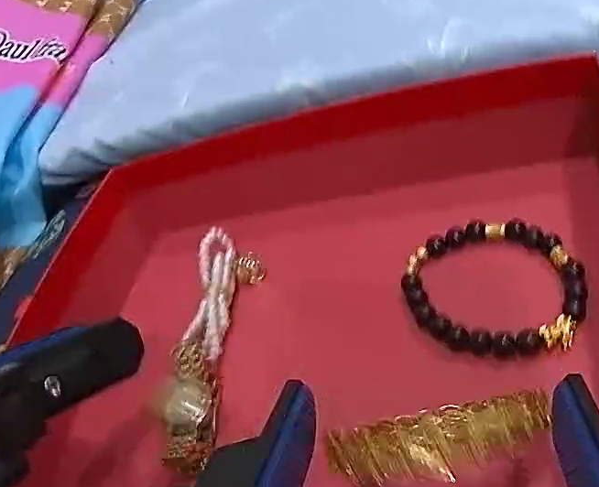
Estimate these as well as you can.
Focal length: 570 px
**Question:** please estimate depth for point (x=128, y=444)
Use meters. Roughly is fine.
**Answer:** 0.21

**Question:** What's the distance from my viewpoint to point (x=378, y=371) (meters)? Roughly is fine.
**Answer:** 0.19

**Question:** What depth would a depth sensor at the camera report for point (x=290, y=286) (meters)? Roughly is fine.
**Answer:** 0.24

